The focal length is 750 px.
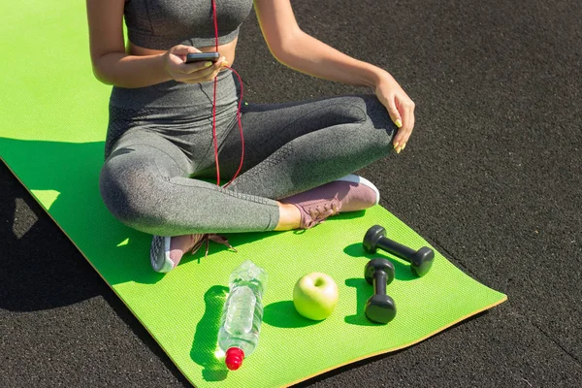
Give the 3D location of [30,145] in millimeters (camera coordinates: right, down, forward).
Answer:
(-1073, -198, 3096)

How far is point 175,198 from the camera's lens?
2.38 m

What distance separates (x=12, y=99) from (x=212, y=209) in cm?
140

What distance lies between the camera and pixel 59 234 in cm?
272

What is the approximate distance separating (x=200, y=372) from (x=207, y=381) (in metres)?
0.04

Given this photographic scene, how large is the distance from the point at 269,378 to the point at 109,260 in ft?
2.44

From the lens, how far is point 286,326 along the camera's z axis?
7.94 ft

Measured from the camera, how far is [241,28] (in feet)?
13.5

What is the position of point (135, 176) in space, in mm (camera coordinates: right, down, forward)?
(-485, -56, 2342)

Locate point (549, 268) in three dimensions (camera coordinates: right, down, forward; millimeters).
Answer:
(962, 276, 2795)

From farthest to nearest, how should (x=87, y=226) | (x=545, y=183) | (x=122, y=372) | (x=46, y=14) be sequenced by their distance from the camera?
1. (x=46, y=14)
2. (x=545, y=183)
3. (x=87, y=226)
4. (x=122, y=372)

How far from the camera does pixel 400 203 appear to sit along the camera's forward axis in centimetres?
307

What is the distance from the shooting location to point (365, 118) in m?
2.67

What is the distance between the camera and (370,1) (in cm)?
440

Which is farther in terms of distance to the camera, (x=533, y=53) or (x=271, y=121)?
(x=533, y=53)

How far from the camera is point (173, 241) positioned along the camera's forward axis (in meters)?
2.54

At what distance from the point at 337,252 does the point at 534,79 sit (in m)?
1.79

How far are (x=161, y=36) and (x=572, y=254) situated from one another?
67.7 inches

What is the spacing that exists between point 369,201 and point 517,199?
0.68 meters

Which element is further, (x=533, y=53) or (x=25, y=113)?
(x=533, y=53)

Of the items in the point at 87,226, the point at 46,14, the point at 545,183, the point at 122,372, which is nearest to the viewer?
the point at 122,372

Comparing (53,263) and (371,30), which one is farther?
(371,30)

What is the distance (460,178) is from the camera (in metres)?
3.21
